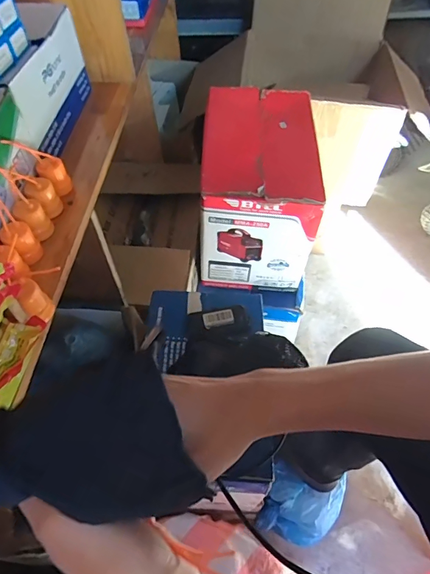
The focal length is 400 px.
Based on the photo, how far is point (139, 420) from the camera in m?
0.21

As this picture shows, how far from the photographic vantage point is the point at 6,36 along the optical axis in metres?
0.54

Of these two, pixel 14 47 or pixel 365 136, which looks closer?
pixel 14 47

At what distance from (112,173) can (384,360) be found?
0.91 metres

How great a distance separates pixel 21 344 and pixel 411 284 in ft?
4.08

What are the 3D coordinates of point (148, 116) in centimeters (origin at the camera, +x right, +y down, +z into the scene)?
(-17.2, -44.1, 102.8)

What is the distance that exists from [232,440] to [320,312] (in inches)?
41.38

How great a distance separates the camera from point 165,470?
8.45 inches

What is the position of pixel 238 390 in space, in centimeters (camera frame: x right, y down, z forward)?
(1.7, 7.3, 28.0)

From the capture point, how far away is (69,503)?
0.19m

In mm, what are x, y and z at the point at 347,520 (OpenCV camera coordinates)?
(301, 530, 906)

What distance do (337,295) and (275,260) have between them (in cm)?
55.0

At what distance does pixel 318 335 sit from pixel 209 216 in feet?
2.02

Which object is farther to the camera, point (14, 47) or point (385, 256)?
point (385, 256)

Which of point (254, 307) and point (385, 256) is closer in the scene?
point (254, 307)

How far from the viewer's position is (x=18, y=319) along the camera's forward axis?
423mm

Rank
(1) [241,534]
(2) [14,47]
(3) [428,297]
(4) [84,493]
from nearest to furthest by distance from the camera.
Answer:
(4) [84,493] < (2) [14,47] < (1) [241,534] < (3) [428,297]

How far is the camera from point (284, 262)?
851mm

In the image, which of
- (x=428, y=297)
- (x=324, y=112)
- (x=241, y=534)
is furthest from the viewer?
(x=428, y=297)

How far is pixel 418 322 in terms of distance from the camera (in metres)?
1.27

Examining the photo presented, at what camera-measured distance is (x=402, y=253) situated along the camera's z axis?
1.37 metres

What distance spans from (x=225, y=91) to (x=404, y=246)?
85.5cm

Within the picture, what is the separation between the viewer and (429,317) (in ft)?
4.17
